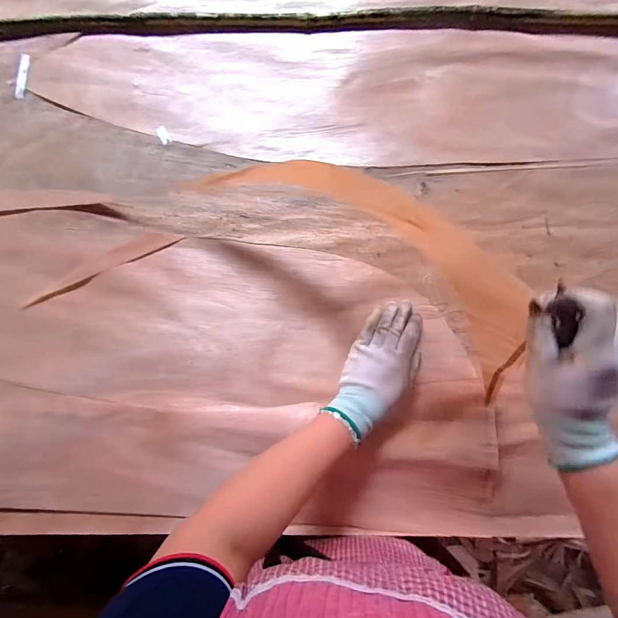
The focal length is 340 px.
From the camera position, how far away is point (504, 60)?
0.528 m

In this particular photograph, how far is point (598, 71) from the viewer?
0.550m

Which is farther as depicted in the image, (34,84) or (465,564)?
(465,564)

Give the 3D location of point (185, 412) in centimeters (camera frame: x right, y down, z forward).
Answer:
(-17.5, 14.7, 47.4)

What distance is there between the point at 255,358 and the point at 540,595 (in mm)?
1456

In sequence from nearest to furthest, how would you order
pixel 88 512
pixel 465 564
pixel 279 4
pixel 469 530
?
pixel 469 530 → pixel 88 512 → pixel 279 4 → pixel 465 564

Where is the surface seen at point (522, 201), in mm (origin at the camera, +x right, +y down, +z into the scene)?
(313, -155, 505)

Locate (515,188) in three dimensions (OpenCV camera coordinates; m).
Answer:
(0.302, -0.174, 0.506)

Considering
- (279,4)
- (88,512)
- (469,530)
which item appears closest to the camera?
(469,530)

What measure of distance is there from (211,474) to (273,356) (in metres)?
0.187

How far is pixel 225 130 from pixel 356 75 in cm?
21.9

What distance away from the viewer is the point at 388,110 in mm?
527

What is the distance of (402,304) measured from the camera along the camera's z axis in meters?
0.477

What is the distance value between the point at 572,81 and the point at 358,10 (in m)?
0.348

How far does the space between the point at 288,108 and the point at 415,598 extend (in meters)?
0.612

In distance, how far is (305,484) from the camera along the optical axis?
0.351 metres

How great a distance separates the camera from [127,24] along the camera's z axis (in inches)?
22.88

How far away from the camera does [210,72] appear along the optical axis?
1.829ft

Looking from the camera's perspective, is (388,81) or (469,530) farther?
(388,81)

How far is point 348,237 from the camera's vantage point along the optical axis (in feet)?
1.646

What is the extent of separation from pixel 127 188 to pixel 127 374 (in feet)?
0.937

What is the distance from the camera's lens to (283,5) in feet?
1.856

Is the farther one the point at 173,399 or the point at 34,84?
the point at 34,84
